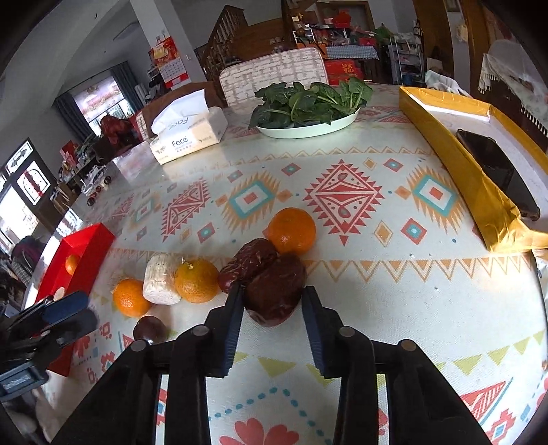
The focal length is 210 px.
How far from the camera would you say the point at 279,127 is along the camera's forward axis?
0.27 meters

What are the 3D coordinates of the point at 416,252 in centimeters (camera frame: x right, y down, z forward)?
(10.4, 1.2, 12.4)

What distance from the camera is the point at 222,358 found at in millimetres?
68

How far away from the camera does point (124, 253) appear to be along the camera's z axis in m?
0.23

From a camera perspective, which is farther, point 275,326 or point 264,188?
point 264,188

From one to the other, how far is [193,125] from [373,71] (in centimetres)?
344.7

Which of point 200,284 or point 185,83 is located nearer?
point 200,284

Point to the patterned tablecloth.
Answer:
(343, 308)

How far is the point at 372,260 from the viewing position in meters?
0.13

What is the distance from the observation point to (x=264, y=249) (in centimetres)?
13.5

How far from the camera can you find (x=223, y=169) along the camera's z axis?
0.27 metres

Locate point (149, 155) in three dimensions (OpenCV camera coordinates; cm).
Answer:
(-33.6, -22.4, 48.2)

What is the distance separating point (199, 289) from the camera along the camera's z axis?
13.1 cm

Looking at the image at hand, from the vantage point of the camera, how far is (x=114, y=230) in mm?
276

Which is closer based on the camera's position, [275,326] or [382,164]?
[275,326]

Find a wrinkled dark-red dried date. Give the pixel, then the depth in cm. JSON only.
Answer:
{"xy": [276, 289], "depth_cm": 11.3}

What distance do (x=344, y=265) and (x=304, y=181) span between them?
10.3 centimetres

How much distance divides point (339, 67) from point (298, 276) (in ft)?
7.08

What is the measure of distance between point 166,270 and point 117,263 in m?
0.15
